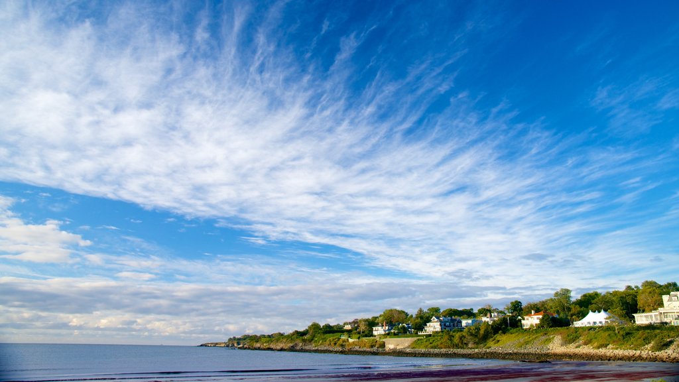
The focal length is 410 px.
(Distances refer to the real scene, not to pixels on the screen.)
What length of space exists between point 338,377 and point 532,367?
28024mm

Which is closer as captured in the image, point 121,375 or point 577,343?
point 121,375

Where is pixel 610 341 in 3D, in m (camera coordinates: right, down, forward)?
(47.60, 26.51, 72.69)

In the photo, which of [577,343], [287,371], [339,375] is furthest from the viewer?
[577,343]

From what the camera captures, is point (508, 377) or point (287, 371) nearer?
point (508, 377)

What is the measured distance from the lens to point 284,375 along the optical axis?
195 ft

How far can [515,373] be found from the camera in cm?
5016

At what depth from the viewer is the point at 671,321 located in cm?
7912

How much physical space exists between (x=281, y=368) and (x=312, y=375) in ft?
66.0

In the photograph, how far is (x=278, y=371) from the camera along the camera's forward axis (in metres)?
68.4

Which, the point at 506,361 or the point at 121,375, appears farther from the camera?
the point at 506,361

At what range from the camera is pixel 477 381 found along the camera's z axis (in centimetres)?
4197

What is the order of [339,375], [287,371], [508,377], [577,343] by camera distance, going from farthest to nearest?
[577,343]
[287,371]
[339,375]
[508,377]

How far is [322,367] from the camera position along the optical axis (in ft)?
248

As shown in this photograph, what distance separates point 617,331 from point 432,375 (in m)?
46.5

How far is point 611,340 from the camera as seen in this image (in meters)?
72.9

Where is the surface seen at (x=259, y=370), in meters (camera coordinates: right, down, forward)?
(-13.83, 31.06, 71.62)

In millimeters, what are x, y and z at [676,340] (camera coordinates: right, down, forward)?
(50153, 22241, 61531)

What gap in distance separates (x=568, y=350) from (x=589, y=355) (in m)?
6.98

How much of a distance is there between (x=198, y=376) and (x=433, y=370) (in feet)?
110

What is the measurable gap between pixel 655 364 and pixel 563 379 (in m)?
21.5

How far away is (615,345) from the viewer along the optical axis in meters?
70.6

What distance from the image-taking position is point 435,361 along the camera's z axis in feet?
256
